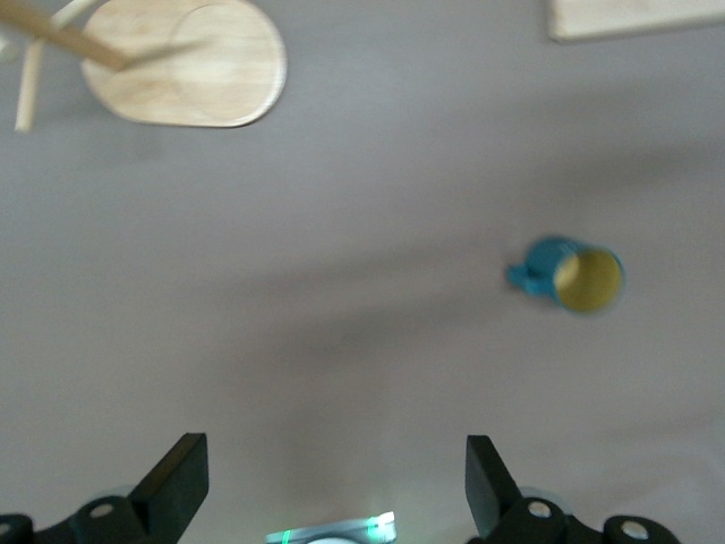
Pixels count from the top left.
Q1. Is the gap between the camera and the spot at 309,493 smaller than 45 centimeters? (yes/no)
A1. No

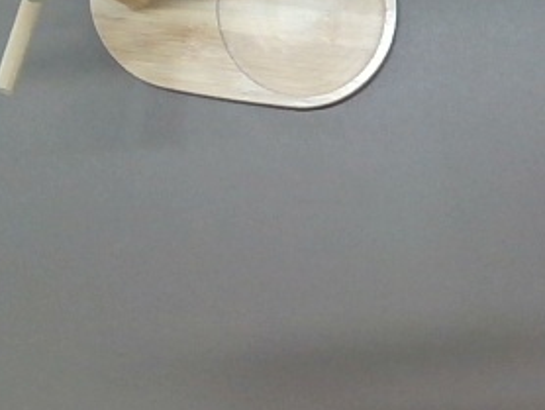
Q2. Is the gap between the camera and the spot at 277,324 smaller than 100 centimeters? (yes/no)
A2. Yes

